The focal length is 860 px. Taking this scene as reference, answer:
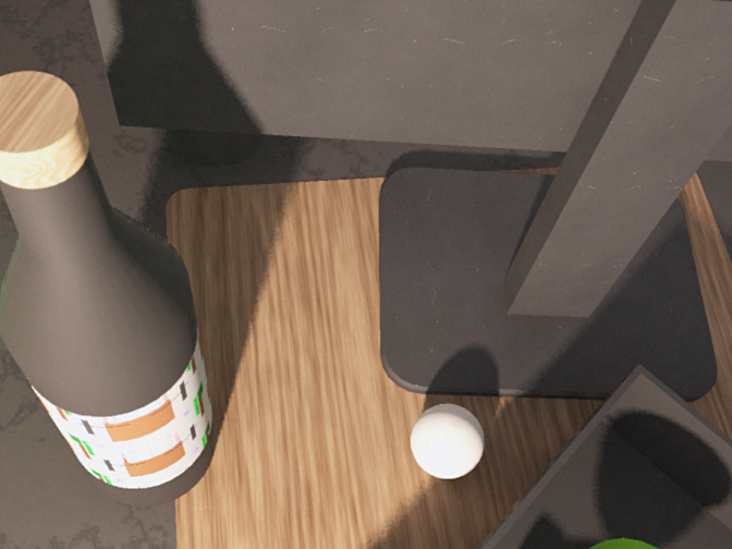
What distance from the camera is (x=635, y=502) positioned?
51.5cm

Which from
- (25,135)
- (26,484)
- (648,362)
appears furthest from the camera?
(648,362)

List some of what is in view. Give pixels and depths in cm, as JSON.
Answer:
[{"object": "bottle", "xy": [94, 302], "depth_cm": 30.5}, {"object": "ball", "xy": [447, 440], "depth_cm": 48.2}, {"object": "monitor", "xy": [514, 90], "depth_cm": 41.1}]

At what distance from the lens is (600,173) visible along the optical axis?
425 millimetres

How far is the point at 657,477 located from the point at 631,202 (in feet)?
0.601

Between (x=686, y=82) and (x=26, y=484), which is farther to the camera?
(x=26, y=484)

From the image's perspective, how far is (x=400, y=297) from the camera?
1.834ft

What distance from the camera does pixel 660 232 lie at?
1.983 ft

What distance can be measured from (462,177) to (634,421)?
206 mm

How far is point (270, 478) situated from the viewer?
1.652 feet

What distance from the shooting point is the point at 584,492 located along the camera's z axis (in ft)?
1.689

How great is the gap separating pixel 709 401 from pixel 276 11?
376 millimetres

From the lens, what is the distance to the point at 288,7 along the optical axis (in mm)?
365

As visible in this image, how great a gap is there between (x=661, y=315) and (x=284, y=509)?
0.909 feet

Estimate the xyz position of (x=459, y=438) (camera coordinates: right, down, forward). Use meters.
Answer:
(0.052, 0.092, 0.483)

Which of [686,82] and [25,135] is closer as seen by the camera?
[25,135]

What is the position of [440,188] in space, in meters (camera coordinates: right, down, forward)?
(0.052, -0.060, 0.604)

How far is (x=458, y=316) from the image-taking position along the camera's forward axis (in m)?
0.556
